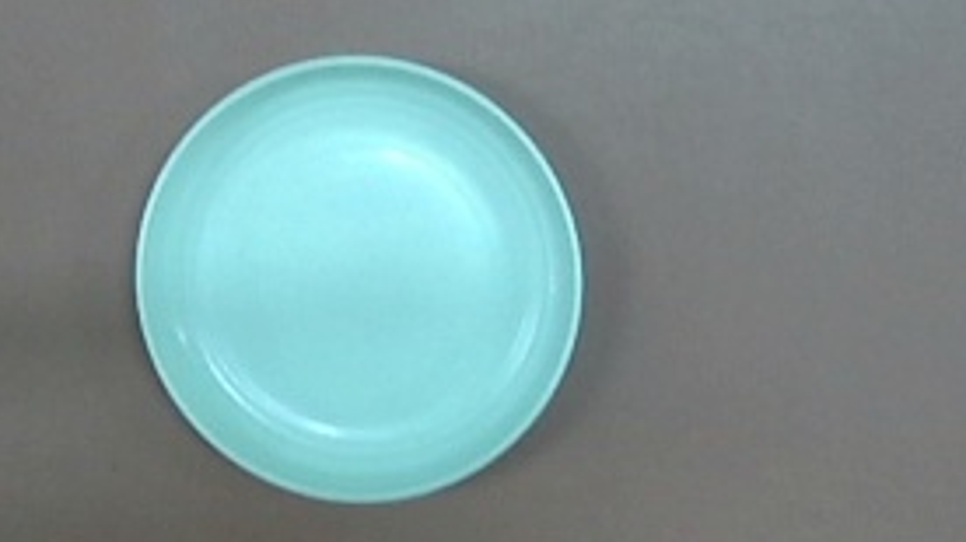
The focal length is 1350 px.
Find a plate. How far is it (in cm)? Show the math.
Location: (358, 277)
Opposite edges: (138, 279), (582, 279)
Size in pixels = 582 − 138 = 444 px
Real size ≈ 19.7 cm
Distance = focal length × real size ÷ size in pixels = 1350 × 19.7 ÷ 444 = 59.9 cm
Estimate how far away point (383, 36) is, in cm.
59.5
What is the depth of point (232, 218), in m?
0.606
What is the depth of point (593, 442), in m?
0.635
